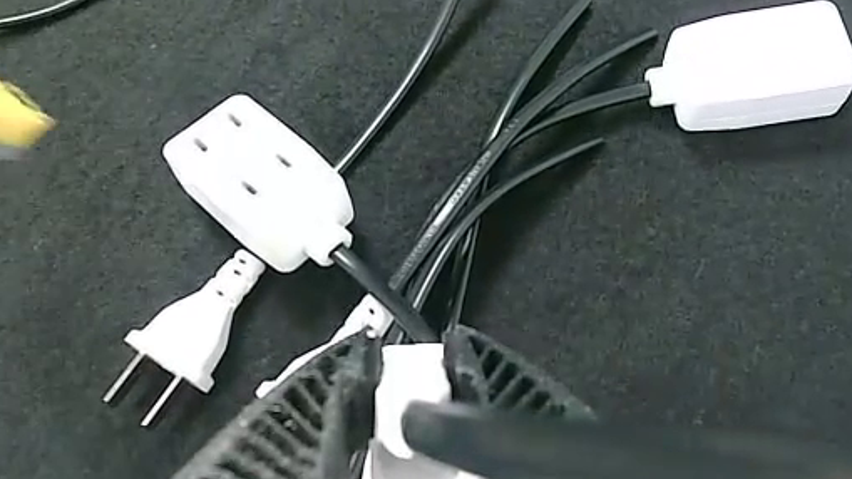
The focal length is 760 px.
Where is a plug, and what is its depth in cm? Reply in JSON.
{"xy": [186, 339], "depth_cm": 19.5}
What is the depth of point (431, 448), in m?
0.107
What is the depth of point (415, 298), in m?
0.194
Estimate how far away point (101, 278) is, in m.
0.216
